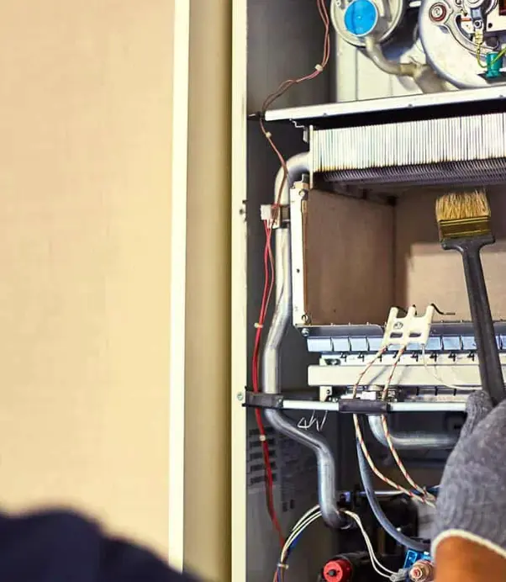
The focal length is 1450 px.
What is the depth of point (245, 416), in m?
1.427
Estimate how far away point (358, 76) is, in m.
1.610
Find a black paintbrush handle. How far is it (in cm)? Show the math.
Position in the image: (482, 316)
Edges: (466, 239), (497, 402)
Size in the image = sqrt((497 - 466)**2 + (402 - 239)**2) = 166 px
Real size ~ 15.0 cm
Distance = focal length * real size / size in the image = 1450 * 15.0 / 166 = 131.0 cm
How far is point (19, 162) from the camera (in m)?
1.572
